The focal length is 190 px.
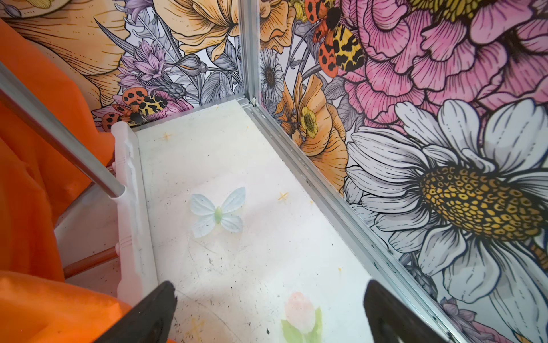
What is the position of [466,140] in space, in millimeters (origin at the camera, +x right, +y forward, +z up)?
(212, 206, 39)

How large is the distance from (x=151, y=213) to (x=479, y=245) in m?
0.475

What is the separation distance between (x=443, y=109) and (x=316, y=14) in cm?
23.1

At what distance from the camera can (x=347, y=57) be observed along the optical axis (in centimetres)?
29.0

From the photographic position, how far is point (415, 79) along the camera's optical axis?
0.225 m

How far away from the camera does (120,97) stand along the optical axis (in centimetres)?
43.1

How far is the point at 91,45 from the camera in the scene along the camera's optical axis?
0.357 meters

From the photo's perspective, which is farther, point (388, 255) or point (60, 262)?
point (388, 255)

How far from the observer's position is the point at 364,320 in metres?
0.263

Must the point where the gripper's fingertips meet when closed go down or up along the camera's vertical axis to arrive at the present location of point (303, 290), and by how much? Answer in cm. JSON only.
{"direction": "down", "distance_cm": 10.1}

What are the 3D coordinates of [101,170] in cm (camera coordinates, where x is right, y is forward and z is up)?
(-23.0, 26.3, 1.1)

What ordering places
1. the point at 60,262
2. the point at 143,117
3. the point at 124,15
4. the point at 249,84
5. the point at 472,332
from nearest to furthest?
the point at 60,262 → the point at 472,332 → the point at 124,15 → the point at 143,117 → the point at 249,84

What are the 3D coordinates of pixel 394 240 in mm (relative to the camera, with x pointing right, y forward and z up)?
(222, 339, -101)

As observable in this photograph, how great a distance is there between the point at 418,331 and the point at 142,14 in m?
0.539

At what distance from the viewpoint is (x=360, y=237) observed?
13.73 inches

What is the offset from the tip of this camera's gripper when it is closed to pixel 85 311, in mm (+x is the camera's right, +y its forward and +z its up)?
(-153, 64, -52)

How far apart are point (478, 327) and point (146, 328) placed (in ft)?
1.361

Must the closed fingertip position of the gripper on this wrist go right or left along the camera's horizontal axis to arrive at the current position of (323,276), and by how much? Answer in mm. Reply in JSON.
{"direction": "right", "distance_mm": 83}

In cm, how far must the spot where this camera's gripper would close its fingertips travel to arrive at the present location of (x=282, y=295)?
21.2

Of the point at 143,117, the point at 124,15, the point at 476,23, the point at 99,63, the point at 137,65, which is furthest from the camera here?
the point at 143,117

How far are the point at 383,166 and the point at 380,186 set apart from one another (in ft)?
0.113

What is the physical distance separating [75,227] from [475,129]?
0.569 m

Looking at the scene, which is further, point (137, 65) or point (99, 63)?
point (137, 65)

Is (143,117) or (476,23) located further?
(143,117)

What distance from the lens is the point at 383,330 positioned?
0.261 ft

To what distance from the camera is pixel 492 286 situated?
0.234 meters

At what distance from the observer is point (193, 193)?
366 millimetres
